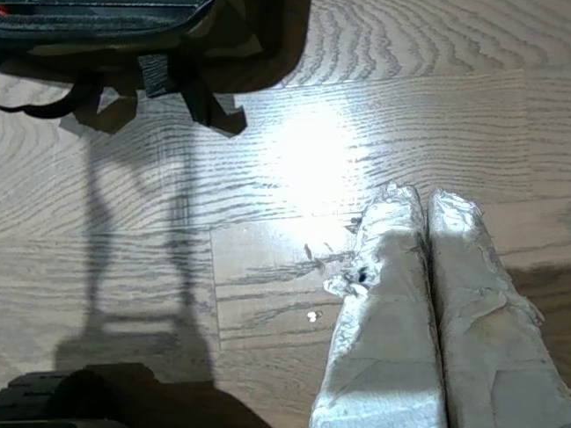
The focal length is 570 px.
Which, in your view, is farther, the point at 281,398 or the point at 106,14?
the point at 281,398

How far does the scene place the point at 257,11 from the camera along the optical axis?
0.51 metres

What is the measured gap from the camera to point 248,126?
1.936ft

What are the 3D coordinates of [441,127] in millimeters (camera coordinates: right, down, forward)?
(153, -85, 548)

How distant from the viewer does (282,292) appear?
0.58m

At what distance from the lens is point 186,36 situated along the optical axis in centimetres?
45.8

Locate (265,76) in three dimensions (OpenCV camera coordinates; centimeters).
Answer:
(-1.8, -13.8, 58.8)

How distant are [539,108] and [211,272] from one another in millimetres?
363

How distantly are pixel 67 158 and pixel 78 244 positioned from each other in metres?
0.09

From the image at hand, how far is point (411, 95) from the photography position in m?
0.56

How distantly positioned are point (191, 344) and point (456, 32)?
1.342 feet

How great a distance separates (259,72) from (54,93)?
0.698 ft

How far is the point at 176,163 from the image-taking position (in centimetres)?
60.4

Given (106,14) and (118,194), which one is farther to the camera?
(118,194)

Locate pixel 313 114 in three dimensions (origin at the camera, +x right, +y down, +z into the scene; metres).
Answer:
(0.030, -0.099, 0.577)

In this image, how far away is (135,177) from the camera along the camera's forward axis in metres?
0.61

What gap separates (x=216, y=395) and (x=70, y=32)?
1.169 feet

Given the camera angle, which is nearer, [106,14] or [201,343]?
[106,14]

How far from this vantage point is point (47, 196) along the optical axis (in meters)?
0.63

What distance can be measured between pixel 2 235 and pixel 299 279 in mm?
316

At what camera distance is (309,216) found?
575mm
